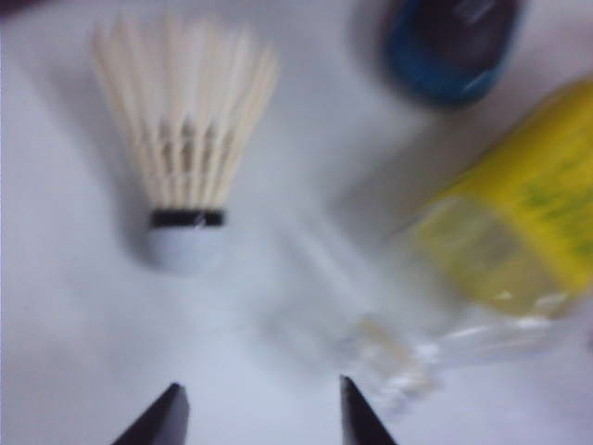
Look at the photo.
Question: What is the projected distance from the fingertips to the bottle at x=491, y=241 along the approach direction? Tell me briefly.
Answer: Something like 53 millimetres.

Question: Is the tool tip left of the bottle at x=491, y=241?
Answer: Yes.

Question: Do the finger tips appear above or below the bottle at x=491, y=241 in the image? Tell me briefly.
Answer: The finger tips appear below the bottle at x=491, y=241 in the image.

